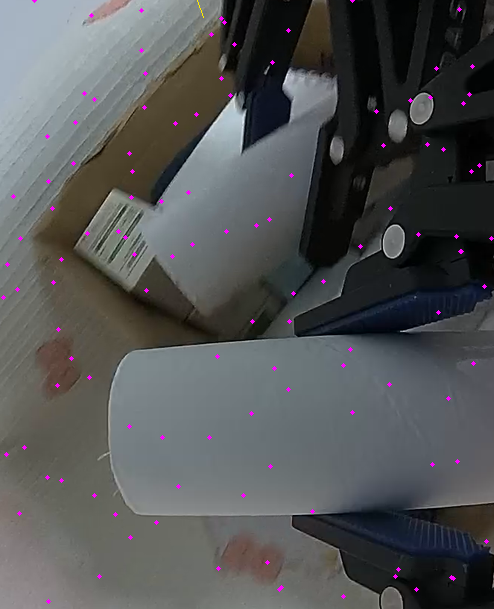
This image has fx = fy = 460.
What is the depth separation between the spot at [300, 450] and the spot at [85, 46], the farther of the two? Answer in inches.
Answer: 7.1 inches
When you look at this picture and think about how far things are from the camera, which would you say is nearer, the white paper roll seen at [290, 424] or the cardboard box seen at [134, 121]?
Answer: The white paper roll
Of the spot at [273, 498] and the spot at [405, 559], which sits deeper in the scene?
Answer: The spot at [273, 498]
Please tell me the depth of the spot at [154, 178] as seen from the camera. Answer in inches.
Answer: 12.4 inches
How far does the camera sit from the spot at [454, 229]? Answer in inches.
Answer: 2.8 inches
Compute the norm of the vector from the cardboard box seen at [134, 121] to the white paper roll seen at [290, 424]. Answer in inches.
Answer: 10.3 inches
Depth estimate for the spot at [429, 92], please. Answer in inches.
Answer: 3.1 inches
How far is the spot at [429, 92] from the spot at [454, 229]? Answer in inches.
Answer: 1.2 inches
